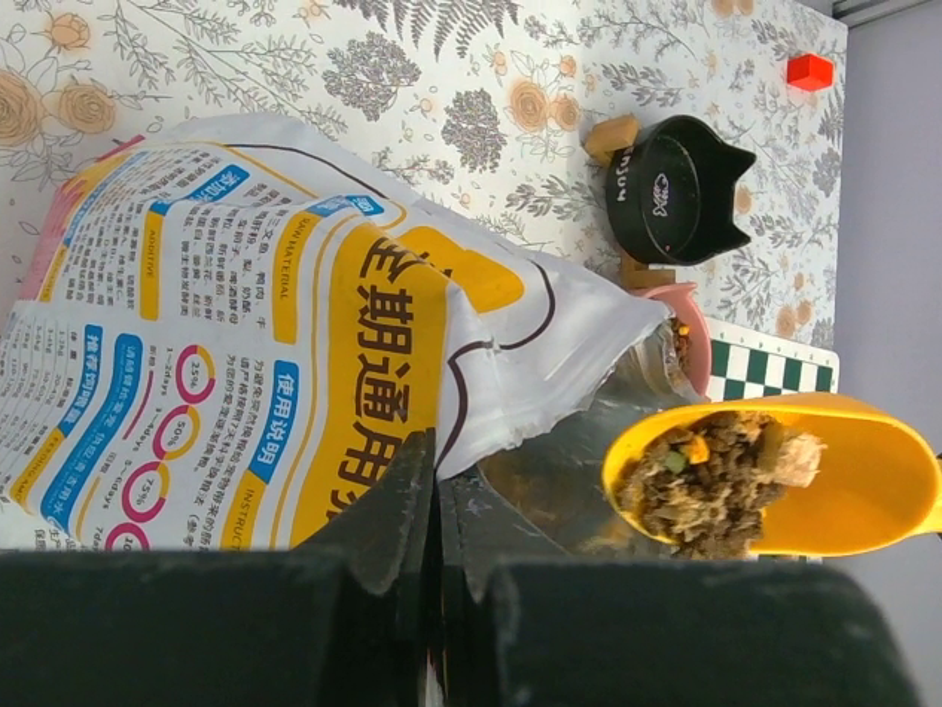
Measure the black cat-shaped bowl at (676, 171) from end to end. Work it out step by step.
Real size ≈ 12.7 cm
Endpoints: (675, 264), (683, 117)
Size in pixels = √((683 − 675)² + (264 − 117)²) = 147 px
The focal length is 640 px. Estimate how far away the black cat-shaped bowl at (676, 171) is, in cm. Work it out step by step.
Depth = focal length × real size / size in pixels = 640 × 12.7 / 147 = 55.3 cm
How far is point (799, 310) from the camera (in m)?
0.753
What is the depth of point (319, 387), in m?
0.168
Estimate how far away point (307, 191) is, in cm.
19.8
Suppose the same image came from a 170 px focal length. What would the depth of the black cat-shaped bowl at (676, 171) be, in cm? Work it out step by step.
Depth = focal length × real size / size in pixels = 170 × 12.7 / 147 = 14.7 cm
